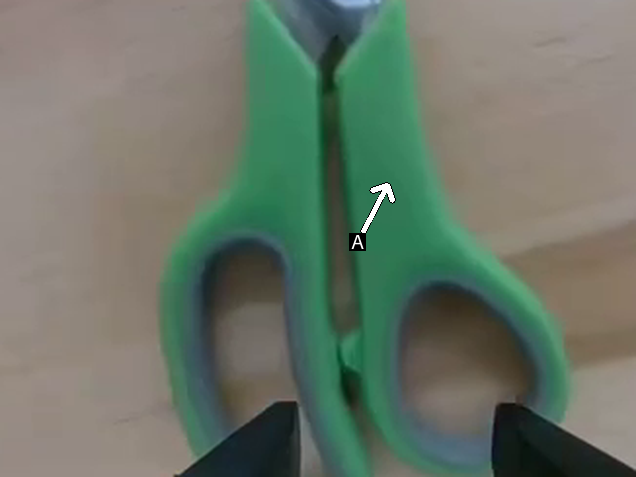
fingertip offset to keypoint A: Left by 4 mm, up by 41 mm, forward by 10 mm
